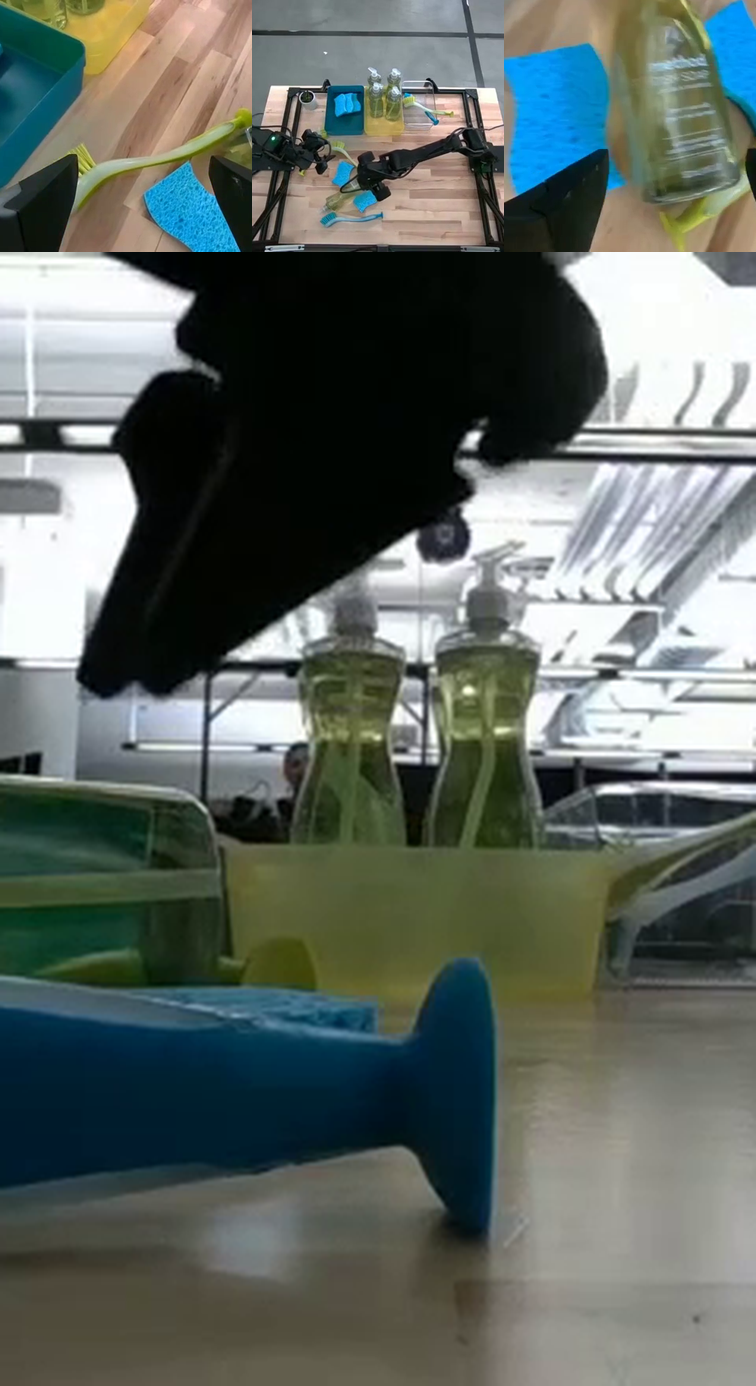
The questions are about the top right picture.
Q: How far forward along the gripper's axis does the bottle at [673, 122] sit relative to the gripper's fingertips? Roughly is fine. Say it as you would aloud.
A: Twenty-nine millimetres.
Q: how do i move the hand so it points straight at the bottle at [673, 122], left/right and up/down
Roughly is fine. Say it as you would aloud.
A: Left two millimetres, up four millimetres.
